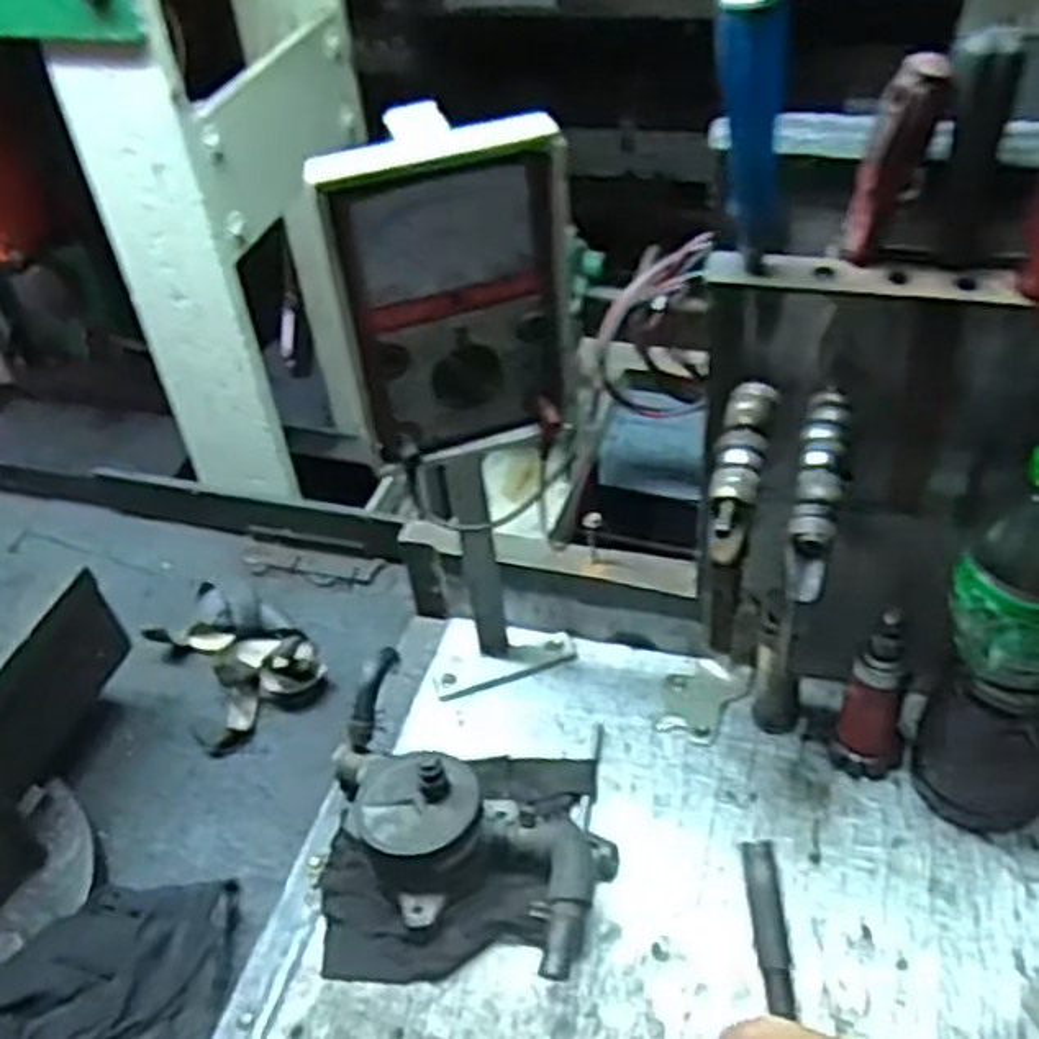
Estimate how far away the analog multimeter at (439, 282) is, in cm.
55.3
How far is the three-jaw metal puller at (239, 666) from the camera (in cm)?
84.4
